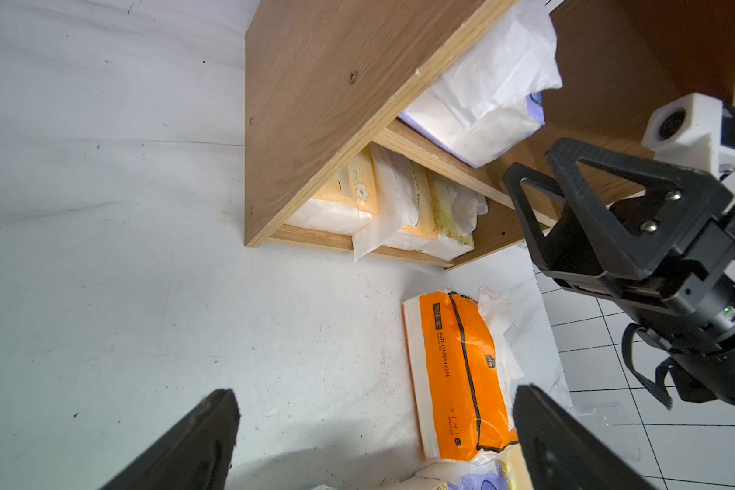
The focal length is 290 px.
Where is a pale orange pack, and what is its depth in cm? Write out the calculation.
Location: (462, 411)
Endpoints: (413, 386), (497, 365)
Size in the image = sqrt((497 - 413)^2 + (386 - 365)^2) = 87 px
Actual size: about 9.0 cm
Distance from the camera = focal length * actual size / size in the image = 290 * 9.0 / 87 = 30.0 cm
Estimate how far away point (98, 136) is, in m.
0.22
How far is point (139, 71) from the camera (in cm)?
25.6
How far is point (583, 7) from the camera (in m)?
0.37
